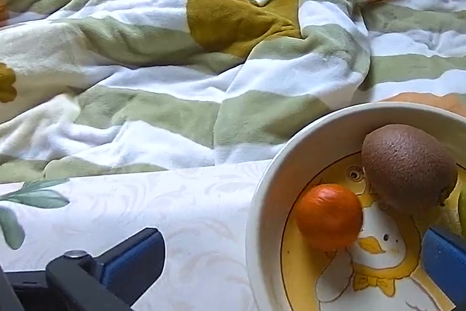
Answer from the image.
How wide does the hand have to open to take the tangerine at (326, 212)? In m, please. Reply in plain English. A gripper closing on the tangerine at (326, 212) needs an opening of about 0.04m.
How wide should I open the fingers to get around the kiwi? In m, please. Reply in plain English. The width across the kiwi works out to 0.06m.
what is distance of the tangerine at (326, 212) to the camera
In m, please. Reply in plain English. The picture puts the tangerine at (326, 212) at a depth of 0.22m.
Let me know the depth of the kiwi. In m, please. Reply in plain English. Seen from the camera, the kiwi lies at a depth of 0.23m.
